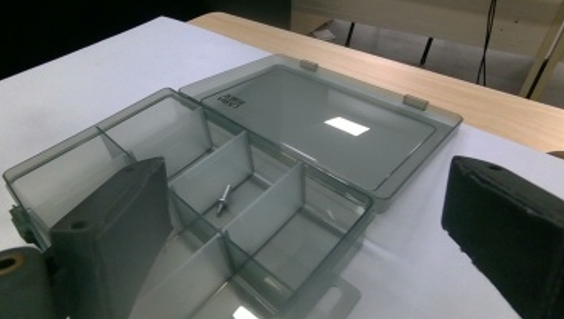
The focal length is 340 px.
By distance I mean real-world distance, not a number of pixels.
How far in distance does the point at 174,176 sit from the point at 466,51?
1891 millimetres

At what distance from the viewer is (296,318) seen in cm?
14.0

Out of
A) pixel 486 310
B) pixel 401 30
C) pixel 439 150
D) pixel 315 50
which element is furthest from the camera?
pixel 401 30

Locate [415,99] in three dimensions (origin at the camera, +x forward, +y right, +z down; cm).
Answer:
(28.6, 11.3, -5.1)

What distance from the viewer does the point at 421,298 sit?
177 millimetres

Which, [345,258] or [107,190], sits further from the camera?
[345,258]

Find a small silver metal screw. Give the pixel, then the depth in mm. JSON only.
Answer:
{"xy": [222, 198], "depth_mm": 231}

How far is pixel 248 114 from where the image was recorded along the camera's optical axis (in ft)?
0.961

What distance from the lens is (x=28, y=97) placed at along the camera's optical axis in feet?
1.185

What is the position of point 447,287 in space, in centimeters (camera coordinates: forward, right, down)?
(18.0, 8.8, 6.8)

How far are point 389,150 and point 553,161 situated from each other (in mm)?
113

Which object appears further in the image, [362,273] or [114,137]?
[114,137]

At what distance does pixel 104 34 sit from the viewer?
754 mm

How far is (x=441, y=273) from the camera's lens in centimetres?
18.6

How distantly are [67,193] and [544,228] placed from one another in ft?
0.721

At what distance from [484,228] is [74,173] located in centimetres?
25.3

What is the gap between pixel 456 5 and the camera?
119.9 cm

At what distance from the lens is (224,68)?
1.226 ft
